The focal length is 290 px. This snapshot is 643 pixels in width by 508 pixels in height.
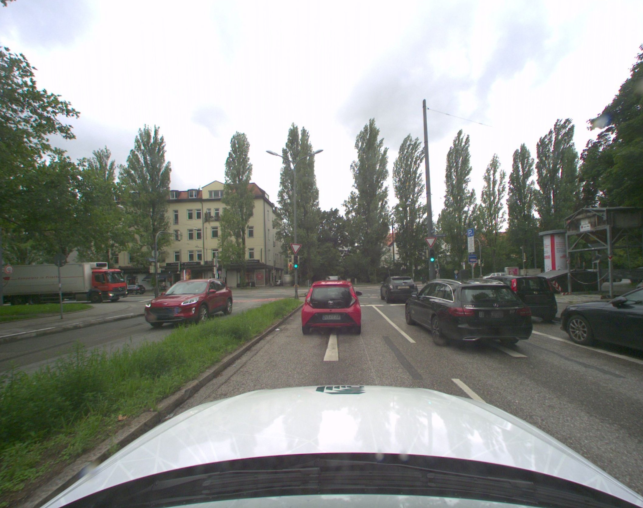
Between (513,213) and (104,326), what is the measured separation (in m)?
66.1

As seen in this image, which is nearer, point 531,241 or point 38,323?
point 38,323

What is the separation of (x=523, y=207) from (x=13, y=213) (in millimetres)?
67677

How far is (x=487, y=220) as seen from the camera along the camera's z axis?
5867 cm

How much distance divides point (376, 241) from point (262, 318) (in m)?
42.8

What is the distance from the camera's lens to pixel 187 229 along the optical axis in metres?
61.6

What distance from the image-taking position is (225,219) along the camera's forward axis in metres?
51.8

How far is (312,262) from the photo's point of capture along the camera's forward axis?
52.8 metres

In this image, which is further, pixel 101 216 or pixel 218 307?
pixel 101 216

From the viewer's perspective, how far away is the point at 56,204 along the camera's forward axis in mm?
12684

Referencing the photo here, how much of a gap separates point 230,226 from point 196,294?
1702 inches

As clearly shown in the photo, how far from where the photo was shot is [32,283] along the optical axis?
27290 mm

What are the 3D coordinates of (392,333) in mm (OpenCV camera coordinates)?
(1893, 2096, 7612)

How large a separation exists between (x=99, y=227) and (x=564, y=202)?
68413 mm

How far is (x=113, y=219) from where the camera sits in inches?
664

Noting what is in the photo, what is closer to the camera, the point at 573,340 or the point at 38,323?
the point at 573,340

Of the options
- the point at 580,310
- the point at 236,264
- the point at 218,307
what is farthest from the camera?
the point at 236,264

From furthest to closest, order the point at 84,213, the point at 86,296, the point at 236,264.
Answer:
the point at 236,264 > the point at 86,296 > the point at 84,213

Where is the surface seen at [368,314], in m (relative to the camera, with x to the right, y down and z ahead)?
(1.93, 2.44, 11.76)

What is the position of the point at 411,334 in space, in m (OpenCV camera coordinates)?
(2.45, 2.14, 7.68)

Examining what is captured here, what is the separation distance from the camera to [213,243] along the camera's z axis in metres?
59.5

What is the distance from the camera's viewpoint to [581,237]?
14.6 meters

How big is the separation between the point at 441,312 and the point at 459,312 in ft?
1.49
